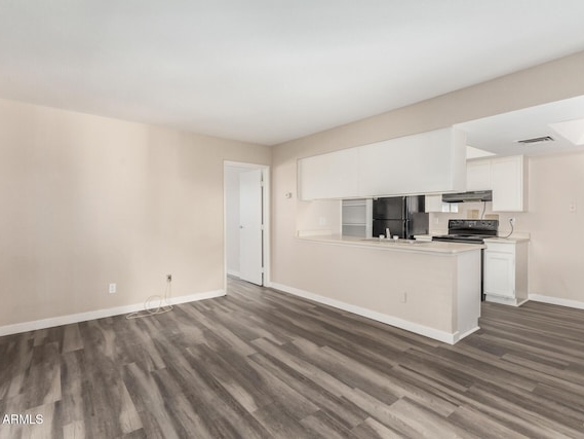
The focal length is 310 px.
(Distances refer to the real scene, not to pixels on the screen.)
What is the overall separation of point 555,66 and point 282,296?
4051 millimetres

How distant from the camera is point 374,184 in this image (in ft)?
12.7

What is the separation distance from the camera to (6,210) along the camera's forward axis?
3.34 metres

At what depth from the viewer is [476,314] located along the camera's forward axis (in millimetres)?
3466

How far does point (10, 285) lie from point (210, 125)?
9.31 ft

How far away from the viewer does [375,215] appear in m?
6.18

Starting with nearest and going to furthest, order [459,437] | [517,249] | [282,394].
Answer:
1. [459,437]
2. [282,394]
3. [517,249]

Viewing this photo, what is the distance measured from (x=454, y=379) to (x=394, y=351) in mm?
583

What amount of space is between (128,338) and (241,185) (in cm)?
334

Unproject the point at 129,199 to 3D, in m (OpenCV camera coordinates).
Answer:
(-2.09, -0.25, 4.07)

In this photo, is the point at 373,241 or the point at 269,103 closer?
the point at 269,103

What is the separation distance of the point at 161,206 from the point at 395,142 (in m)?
3.17

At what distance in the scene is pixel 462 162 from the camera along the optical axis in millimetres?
3217

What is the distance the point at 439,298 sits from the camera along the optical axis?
314 centimetres

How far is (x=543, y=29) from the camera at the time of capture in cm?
196

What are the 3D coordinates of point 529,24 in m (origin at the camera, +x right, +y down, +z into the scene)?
(1.49, -1.22, 1.92)

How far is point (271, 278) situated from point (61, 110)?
367 cm

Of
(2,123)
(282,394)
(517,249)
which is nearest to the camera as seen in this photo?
(282,394)

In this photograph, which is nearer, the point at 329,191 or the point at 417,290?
the point at 417,290

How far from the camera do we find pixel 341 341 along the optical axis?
310 cm

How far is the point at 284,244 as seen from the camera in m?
5.16

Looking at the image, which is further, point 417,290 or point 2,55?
point 417,290

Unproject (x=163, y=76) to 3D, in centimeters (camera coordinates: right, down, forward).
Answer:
(-111, -123, 271)
